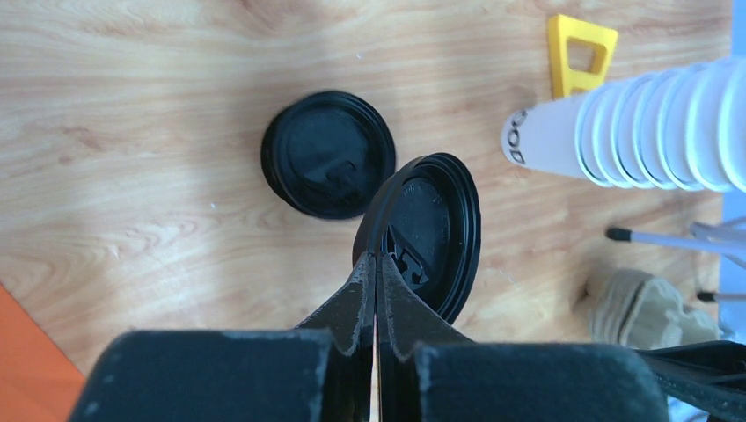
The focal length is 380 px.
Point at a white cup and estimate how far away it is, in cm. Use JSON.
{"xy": [623, 119], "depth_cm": 27.8}
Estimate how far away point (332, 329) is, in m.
0.08
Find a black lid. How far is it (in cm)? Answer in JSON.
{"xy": [327, 144], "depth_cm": 27.5}
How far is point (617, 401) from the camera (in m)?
0.03
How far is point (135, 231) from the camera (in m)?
0.29
